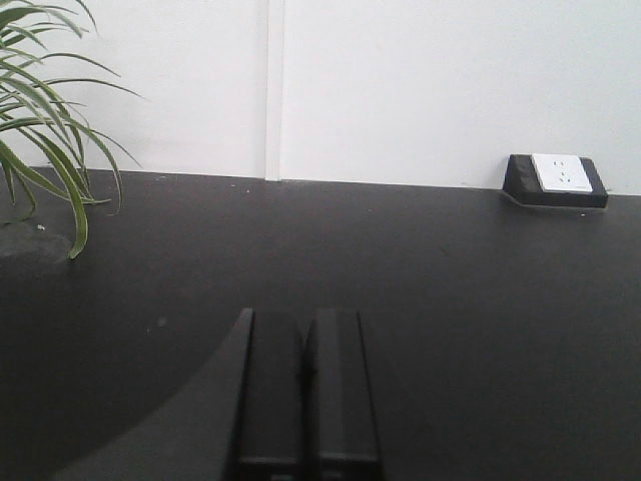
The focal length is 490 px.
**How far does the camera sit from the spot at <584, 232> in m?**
approximately 0.725 metres

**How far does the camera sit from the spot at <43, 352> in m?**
approximately 0.402 metres

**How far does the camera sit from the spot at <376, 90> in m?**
approximately 0.852 metres

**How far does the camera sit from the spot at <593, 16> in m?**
approximately 0.814 metres

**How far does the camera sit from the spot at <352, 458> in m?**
approximately 0.073 metres

